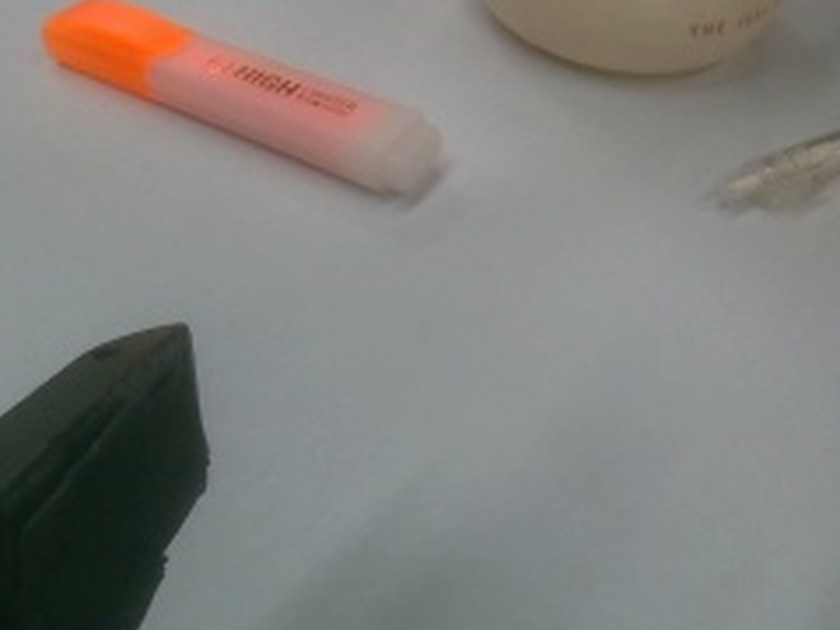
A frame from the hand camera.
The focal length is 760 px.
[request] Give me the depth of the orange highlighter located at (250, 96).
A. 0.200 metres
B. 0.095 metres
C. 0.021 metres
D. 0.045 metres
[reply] A
